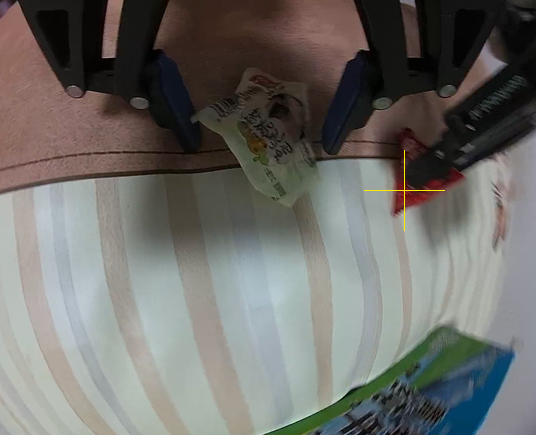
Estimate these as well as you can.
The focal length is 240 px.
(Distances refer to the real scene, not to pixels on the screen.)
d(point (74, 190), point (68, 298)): 2.4 inches.
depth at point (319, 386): 5.4 inches.
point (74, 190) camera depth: 4.0 inches.
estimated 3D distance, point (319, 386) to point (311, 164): 6.0 inches.
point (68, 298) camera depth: 3.6 inches.
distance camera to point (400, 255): 6.7 inches.
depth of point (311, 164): 5.5 inches.
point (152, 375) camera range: 4.0 inches.
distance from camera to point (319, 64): 5.8 inches.
